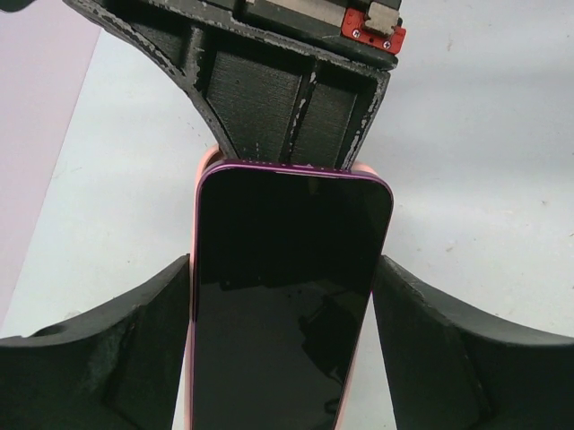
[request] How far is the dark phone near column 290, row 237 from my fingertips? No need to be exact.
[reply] 0.03 m
